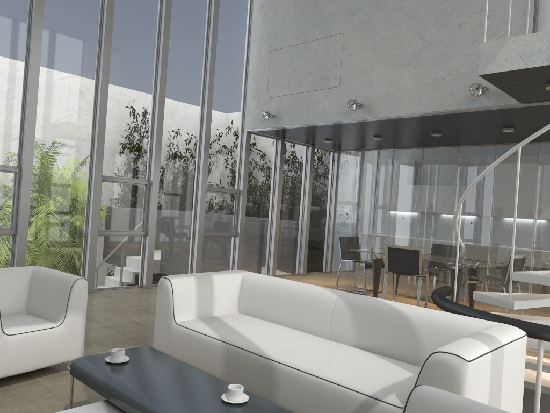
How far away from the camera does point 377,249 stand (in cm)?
833

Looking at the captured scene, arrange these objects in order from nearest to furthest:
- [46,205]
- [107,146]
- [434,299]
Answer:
[434,299] → [46,205] → [107,146]

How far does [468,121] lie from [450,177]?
7.92 ft

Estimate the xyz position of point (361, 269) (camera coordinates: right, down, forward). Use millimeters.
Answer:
(1803, 1312, 9900)

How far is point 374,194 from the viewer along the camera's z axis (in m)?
9.81

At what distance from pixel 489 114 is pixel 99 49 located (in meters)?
5.27

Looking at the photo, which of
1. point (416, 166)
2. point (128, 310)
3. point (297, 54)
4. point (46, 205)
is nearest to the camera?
point (128, 310)

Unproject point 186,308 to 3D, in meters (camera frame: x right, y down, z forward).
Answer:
(-0.72, 0.83, 3.87)

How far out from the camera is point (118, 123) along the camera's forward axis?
6.87 metres

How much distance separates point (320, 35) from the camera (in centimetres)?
744

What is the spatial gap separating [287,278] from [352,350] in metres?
6.05

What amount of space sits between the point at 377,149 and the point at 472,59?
4.08m

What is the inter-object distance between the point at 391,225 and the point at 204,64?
186 inches

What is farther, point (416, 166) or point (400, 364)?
point (416, 166)

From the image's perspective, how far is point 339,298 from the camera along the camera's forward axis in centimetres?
360

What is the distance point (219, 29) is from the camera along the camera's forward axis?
26.6 ft

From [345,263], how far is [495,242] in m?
3.15

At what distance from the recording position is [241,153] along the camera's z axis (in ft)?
28.1

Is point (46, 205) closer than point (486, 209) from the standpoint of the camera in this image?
Yes

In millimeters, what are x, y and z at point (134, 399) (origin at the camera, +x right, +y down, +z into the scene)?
(-665, 910, 2245)

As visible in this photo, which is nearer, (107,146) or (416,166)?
(107,146)

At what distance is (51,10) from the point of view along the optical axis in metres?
6.14

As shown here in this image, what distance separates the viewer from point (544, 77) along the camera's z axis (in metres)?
4.38
